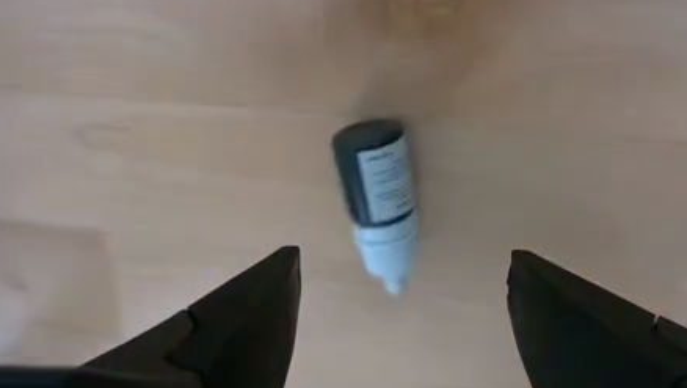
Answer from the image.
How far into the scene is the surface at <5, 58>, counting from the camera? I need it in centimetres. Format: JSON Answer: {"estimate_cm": 14.8}
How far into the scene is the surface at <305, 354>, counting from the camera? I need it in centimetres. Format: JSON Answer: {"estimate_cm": 18.6}
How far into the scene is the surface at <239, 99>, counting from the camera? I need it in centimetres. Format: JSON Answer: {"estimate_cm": 14.4}
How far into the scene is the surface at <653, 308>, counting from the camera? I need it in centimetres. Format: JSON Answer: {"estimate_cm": 15.6}
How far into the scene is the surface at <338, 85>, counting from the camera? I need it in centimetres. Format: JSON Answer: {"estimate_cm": 13.7}
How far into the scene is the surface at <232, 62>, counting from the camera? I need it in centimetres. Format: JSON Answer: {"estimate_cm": 13.9}
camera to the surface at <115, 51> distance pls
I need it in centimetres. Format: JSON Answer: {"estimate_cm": 14.2}
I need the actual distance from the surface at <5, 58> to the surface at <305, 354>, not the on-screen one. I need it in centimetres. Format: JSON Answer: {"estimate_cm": 13.5}
